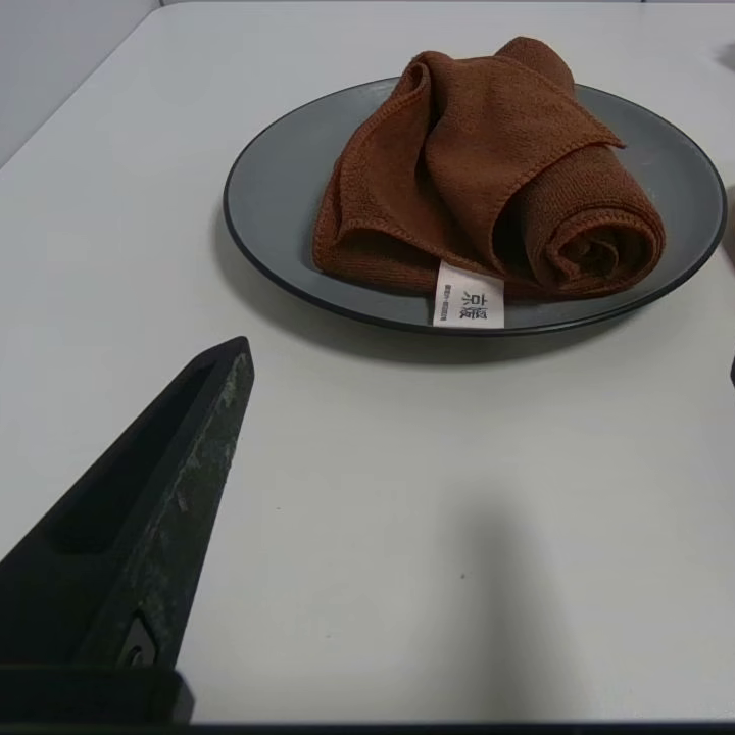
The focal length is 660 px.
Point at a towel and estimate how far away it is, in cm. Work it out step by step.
Location: (491, 173)
Opposite edges: (335, 161), (632, 175)
Size in the image = sqrt((632 - 335)^2 + (175 - 161)^2) = 297 px
Real size ≈ 12.3 cm
Distance from the camera = focal length * real size / size in the image = 660 * 12.3 / 297 = 27.3 cm
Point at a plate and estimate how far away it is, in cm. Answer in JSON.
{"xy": [277, 194], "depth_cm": 30.7}
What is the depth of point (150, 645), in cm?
7.6
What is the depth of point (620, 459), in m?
0.222
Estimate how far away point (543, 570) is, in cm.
19.5
